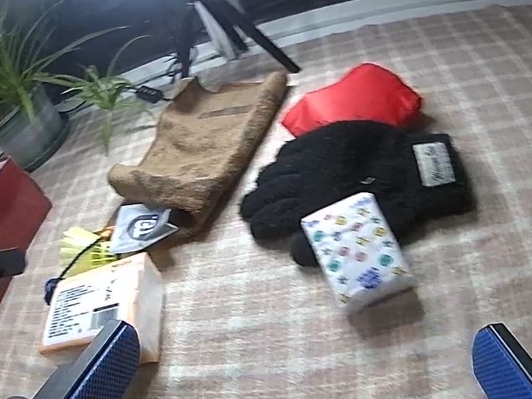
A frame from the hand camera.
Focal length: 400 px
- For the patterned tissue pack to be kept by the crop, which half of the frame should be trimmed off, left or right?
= left
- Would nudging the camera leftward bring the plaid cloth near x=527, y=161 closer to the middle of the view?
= no
